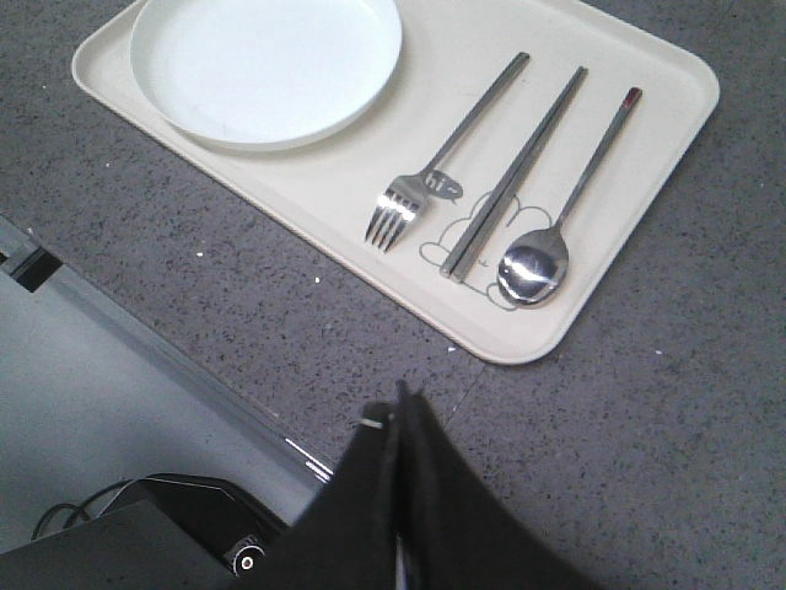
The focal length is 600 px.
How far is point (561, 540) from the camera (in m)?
0.294
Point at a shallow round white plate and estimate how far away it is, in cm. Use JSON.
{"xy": [249, 74], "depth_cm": 42.2}
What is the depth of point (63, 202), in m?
0.380
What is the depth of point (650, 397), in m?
0.323
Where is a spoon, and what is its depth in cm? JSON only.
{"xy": [533, 267], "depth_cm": 35.4}
